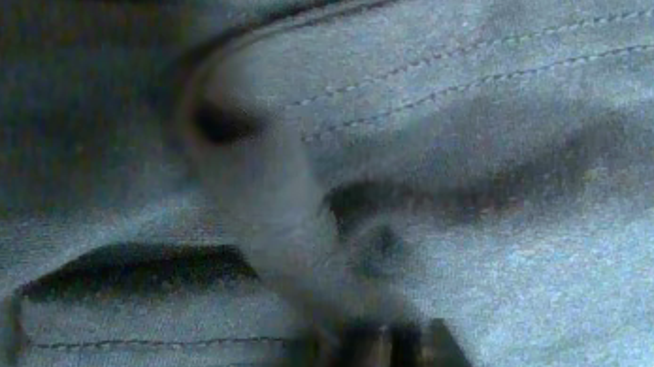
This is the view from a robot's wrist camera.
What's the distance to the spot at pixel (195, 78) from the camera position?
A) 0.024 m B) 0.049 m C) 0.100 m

C) 0.100 m

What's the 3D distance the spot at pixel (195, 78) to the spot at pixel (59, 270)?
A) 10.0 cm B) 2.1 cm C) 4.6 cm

C) 4.6 cm

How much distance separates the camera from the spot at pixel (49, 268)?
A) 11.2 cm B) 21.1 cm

A) 11.2 cm

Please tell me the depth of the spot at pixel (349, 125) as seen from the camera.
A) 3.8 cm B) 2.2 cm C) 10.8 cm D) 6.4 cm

C) 10.8 cm

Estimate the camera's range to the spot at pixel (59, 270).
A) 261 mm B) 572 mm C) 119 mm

C) 119 mm

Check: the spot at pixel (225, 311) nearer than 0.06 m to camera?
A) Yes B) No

B) No

